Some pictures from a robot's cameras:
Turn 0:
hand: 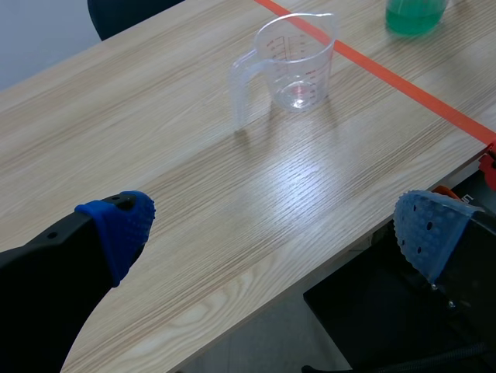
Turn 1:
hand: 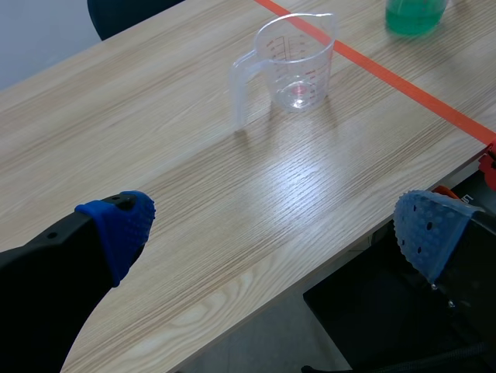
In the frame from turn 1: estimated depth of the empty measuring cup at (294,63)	31.6 cm
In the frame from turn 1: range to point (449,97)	35.9 cm
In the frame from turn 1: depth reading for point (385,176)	32.0 cm
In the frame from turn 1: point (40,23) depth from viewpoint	77.6 cm
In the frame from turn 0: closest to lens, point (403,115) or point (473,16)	Point (403,115)
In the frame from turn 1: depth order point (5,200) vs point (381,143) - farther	Point (5,200)
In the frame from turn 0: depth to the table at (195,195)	35.3 cm
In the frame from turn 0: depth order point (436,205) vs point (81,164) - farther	Point (81,164)
